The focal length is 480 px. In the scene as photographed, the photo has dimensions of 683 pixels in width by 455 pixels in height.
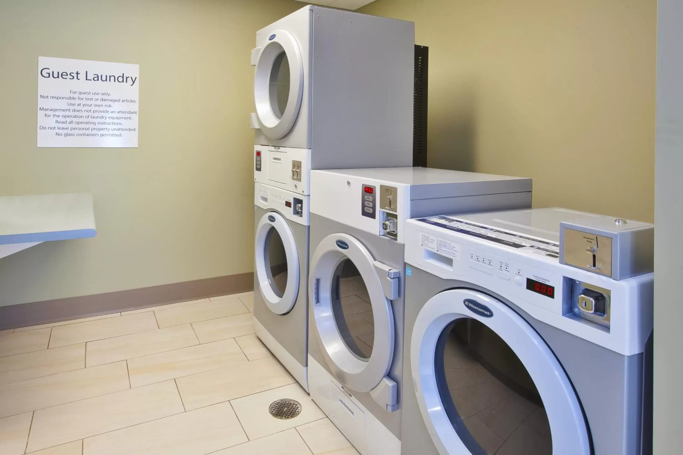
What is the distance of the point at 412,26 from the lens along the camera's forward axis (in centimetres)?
233

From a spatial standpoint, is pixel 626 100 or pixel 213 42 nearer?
pixel 626 100

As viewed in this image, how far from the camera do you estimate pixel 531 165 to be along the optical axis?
2.35m

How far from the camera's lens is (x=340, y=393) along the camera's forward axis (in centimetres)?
198

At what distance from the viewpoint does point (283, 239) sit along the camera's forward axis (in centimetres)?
234

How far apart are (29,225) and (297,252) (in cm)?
108

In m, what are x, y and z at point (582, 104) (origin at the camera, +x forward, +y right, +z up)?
(2.08, 1.05, 0.54)

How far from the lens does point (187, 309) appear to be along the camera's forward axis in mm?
3402

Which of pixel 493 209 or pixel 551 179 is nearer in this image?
pixel 493 209

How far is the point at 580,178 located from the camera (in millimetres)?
2115

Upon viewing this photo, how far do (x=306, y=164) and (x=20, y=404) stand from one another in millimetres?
1715

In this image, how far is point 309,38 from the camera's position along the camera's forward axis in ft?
6.75

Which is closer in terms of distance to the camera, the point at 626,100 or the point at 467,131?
the point at 626,100

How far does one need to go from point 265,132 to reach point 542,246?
67.5 inches

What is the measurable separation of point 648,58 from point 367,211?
1.23m

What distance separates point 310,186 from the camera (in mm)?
2117

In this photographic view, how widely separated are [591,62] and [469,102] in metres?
0.74

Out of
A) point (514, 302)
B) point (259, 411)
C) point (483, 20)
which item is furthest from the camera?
point (483, 20)

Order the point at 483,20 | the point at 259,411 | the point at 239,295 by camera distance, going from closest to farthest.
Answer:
the point at 259,411 < the point at 483,20 < the point at 239,295

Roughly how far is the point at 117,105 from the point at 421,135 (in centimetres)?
202

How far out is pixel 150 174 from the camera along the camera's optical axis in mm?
3330

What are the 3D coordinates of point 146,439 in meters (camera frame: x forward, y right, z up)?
(1.96, -0.80, -0.87)

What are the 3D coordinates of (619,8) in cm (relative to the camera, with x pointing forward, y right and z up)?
(191, 110, 87)
